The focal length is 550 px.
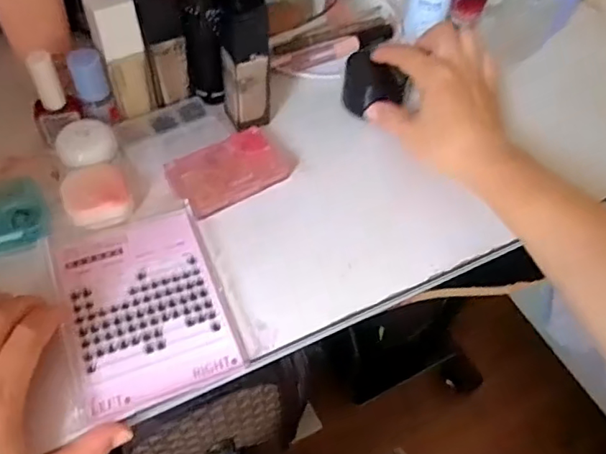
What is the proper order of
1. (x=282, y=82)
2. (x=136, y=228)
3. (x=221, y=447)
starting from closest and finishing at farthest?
(x=136, y=228), (x=282, y=82), (x=221, y=447)

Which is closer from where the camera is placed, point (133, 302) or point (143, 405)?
point (143, 405)

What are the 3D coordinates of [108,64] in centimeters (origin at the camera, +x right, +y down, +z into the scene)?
(-14.8, -12.3, 42.8)

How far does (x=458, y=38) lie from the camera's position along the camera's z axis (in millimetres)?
465

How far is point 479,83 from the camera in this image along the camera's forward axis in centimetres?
44.4

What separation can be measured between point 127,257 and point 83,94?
0.14 meters

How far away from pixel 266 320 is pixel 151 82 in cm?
22.7

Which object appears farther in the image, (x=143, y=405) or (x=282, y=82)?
(x=282, y=82)

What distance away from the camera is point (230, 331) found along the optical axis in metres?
0.36

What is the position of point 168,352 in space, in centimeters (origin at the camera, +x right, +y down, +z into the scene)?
(-8.7, 8.2, 35.4)

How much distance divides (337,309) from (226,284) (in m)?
0.08

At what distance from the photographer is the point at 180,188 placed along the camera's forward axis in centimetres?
43.3

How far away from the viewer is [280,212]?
0.43 m

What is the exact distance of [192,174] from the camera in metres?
0.44

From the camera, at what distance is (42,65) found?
414 millimetres

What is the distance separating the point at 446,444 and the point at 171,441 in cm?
78.5

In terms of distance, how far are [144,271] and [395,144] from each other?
0.23 meters

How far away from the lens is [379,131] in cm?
47.8

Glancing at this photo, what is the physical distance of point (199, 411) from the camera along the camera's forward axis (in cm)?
56.5

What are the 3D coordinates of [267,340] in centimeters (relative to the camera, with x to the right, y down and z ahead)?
(-2.4, 7.7, 36.6)

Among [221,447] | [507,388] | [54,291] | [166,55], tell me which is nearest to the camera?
[54,291]

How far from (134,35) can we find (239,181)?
132 millimetres

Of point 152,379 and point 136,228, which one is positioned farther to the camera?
point 136,228
